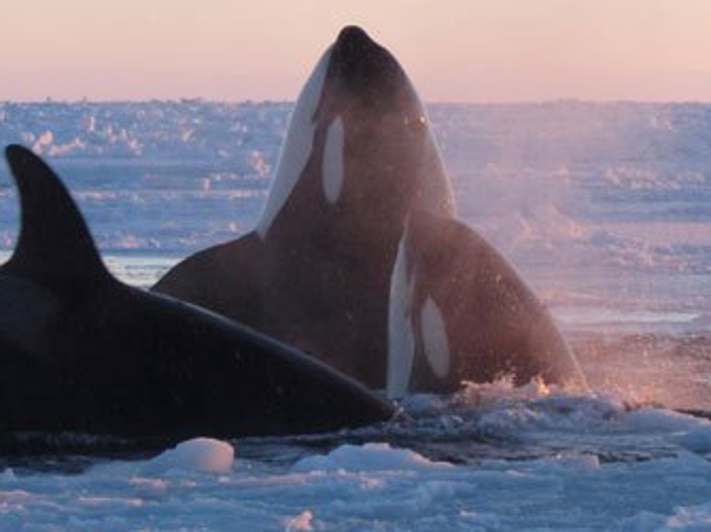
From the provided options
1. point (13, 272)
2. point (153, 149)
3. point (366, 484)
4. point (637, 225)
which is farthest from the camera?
point (153, 149)

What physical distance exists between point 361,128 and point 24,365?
2.87 meters

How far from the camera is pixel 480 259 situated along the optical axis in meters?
8.50

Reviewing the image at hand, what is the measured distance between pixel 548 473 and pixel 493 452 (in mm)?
608

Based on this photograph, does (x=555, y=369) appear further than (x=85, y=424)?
Yes

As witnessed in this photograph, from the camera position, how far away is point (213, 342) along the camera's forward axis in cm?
755

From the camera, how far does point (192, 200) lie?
31.5m

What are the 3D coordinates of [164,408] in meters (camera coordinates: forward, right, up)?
(7.38, -0.71, -0.53)

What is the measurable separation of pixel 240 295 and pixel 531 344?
5.41ft

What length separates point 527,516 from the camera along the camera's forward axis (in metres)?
6.03

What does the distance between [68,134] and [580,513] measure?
5554cm

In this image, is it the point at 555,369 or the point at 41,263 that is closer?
the point at 41,263

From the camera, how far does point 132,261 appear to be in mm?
19668

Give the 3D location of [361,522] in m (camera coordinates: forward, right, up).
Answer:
(5.86, 0.02, -0.75)

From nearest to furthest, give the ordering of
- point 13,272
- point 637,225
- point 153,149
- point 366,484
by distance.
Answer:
1. point 366,484
2. point 13,272
3. point 637,225
4. point 153,149

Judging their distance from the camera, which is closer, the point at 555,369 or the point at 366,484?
the point at 366,484

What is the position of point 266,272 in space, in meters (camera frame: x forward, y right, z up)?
(9.62, -0.43, -0.03)

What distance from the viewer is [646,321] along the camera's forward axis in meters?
13.4

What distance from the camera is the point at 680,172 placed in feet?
142

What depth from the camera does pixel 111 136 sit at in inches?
2221

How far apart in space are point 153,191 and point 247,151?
18347mm

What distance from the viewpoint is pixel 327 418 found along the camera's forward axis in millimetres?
7692

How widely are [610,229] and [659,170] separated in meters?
18.8
